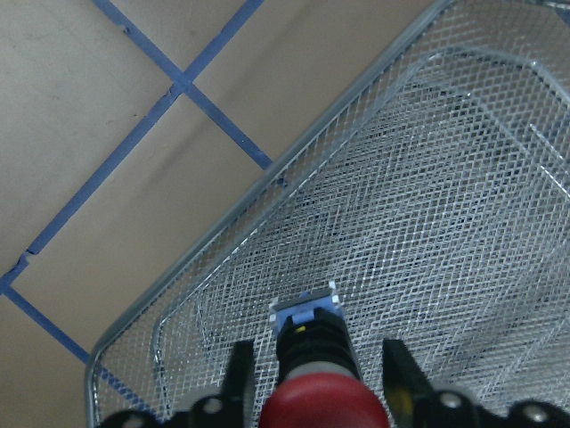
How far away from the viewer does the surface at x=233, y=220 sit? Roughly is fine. 19 centimetres
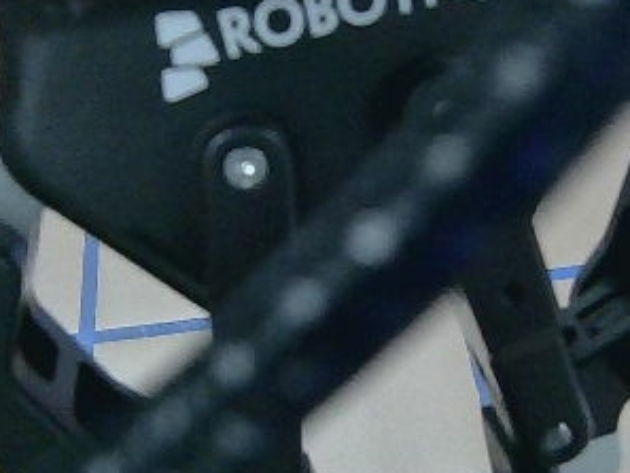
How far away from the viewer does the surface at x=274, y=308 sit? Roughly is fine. 13 centimetres
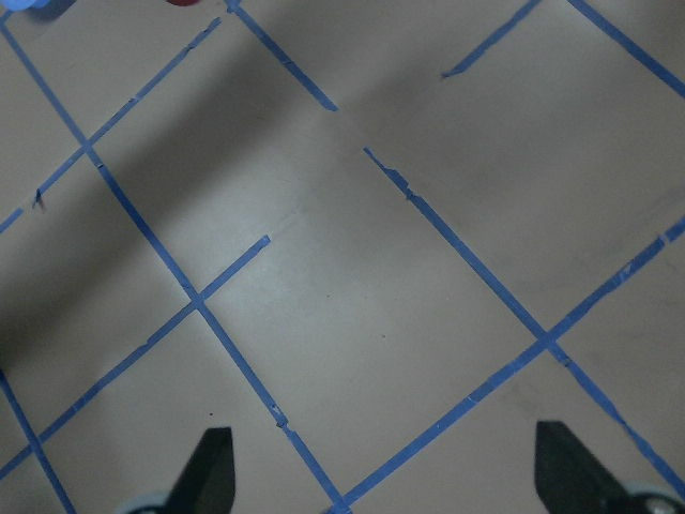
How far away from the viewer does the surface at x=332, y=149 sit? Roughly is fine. 51 centimetres
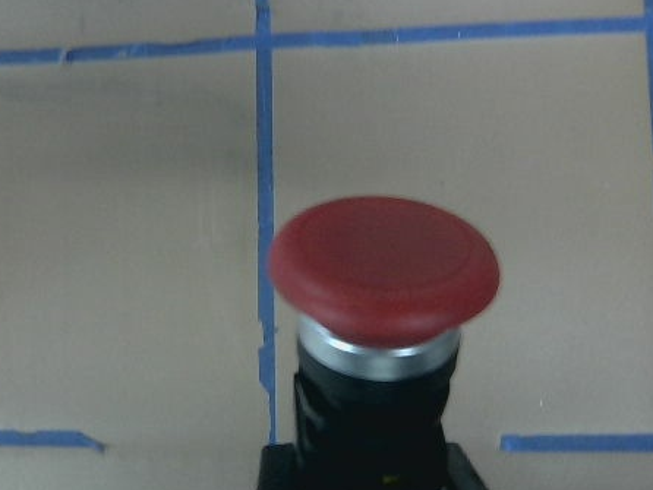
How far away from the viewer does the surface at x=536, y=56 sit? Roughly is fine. 42 centimetres
